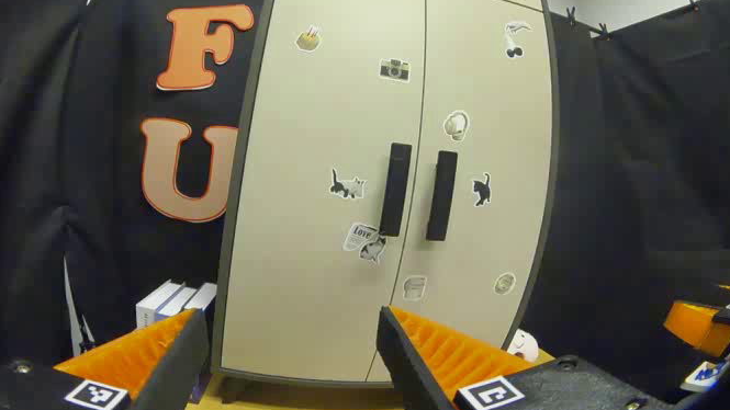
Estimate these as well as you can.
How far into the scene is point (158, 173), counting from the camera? 87.5 cm.
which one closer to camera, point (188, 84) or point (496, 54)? It's point (496, 54).
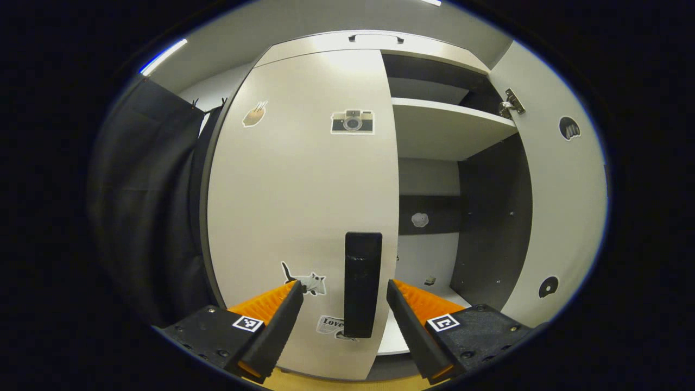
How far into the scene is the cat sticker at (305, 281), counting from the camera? 17.6 cm.
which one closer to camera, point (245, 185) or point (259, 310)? It's point (259, 310).
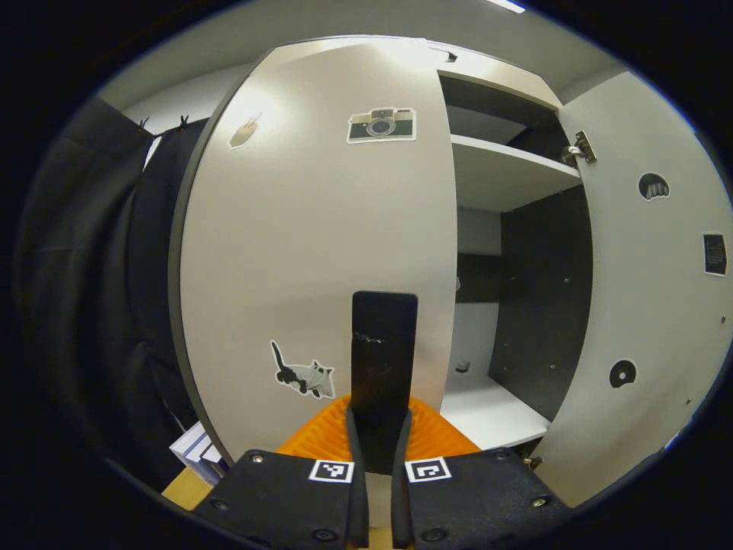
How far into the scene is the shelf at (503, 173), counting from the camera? 27.7 cm.
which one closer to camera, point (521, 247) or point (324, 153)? It's point (324, 153).
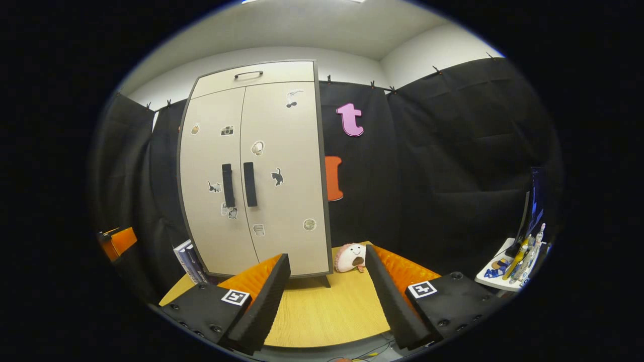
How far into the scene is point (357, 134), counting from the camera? 121.7 cm.
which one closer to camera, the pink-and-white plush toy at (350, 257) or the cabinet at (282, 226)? It's the cabinet.
